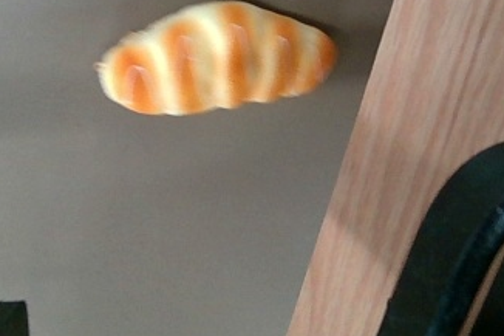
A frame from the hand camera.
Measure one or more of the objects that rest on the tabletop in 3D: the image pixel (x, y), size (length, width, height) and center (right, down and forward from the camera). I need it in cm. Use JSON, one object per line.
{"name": "toy bread loaf", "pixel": [207, 56], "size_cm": [13.3, 5.7, 3.7], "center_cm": [-1.8, -6.6, 33.6]}

